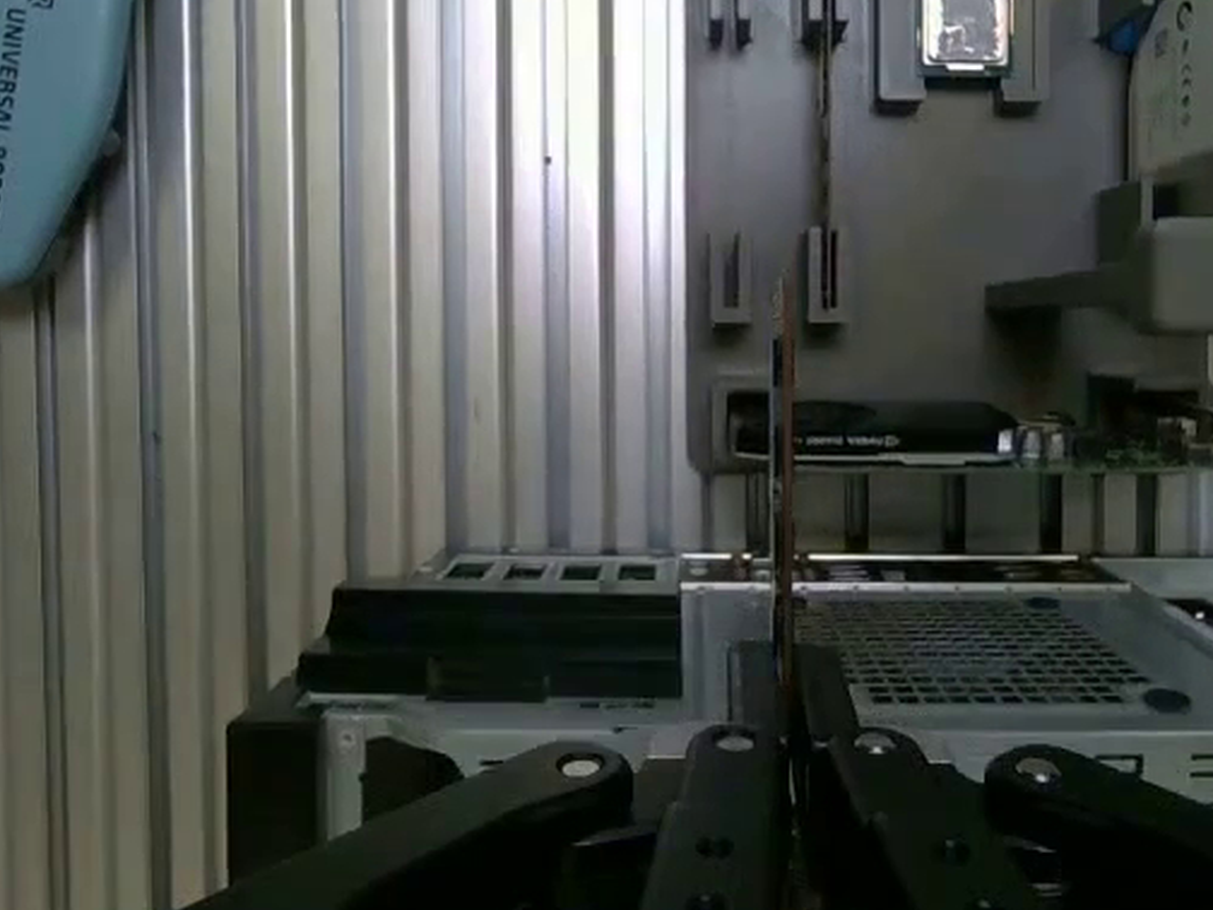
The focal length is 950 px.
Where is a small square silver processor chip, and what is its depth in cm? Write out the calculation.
Location: (963, 13)
Edge pixels: (920, 27), (1009, 27)
Apparent size = 1009 - 920 = 89 px
Actual size: about 3.4 cm
Distance from the camera = focal length * actual size / apparent size = 950 * 3.4 / 89 = 36.3 cm
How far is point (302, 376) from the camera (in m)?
0.370
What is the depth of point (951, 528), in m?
0.381
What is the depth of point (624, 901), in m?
0.106
